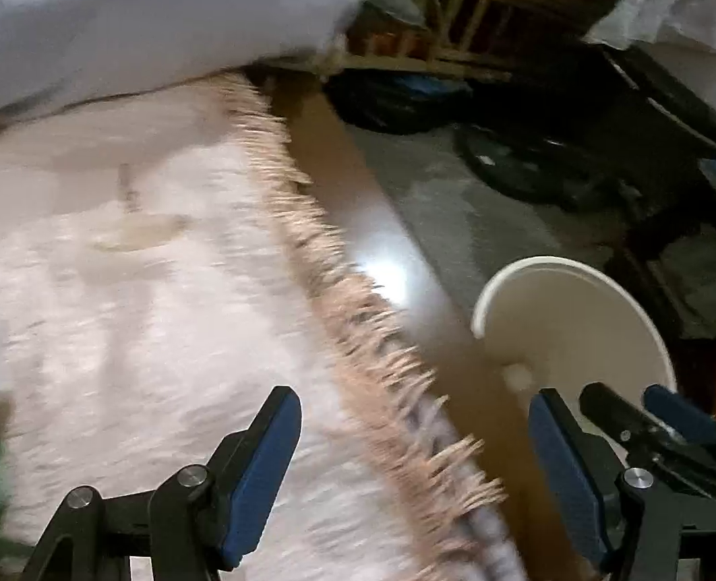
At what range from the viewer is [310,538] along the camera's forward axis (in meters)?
0.166

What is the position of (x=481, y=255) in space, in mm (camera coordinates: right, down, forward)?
(287, -82, 936)

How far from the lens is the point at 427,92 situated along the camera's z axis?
3.348ft

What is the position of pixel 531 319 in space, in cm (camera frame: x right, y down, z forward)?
(22.4, 3.8, 50.5)

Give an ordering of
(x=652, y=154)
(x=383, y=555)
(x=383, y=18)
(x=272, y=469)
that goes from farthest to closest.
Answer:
(x=652, y=154)
(x=383, y=18)
(x=383, y=555)
(x=272, y=469)

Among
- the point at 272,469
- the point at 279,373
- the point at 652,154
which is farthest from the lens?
the point at 652,154

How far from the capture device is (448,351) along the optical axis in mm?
244

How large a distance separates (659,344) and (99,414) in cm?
53.6

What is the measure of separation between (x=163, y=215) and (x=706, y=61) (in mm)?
1230

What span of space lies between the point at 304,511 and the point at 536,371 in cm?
50.7

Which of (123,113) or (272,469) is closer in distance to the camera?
(272,469)

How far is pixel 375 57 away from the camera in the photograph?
91.8 centimetres

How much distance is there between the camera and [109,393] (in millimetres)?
188

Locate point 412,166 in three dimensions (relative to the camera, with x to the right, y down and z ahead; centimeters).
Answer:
(13.9, -33.2, 106.7)

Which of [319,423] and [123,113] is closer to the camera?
[319,423]

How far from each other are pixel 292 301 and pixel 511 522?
6.79 inches

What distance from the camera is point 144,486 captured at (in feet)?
0.517

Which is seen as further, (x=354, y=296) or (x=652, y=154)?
(x=652, y=154)

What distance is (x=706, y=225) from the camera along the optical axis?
0.734m

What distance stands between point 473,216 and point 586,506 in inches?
39.32

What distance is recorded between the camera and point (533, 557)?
0.174m

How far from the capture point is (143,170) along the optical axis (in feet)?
0.890

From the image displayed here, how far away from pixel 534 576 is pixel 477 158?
43.12 inches
